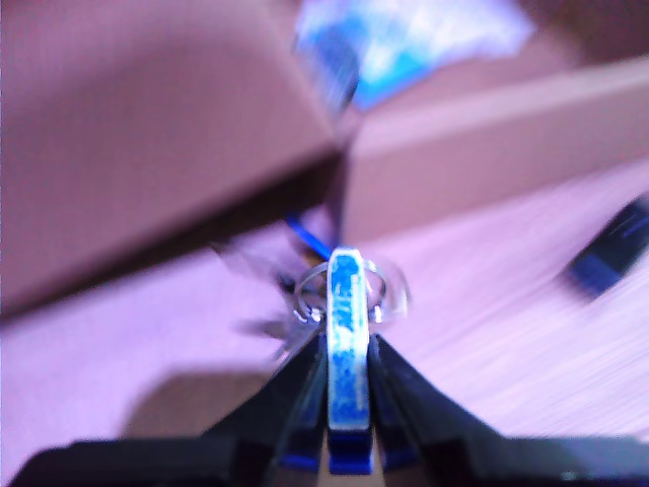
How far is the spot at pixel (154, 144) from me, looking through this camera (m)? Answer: 0.136 meters
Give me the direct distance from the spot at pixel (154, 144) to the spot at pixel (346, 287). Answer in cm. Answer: 7.2 centimeters
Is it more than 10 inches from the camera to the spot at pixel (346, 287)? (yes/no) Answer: no
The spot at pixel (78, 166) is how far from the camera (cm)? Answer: 13.3 centimeters
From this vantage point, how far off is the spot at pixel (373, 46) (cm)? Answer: 28.8 centimeters
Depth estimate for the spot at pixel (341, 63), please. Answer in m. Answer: 0.275 meters
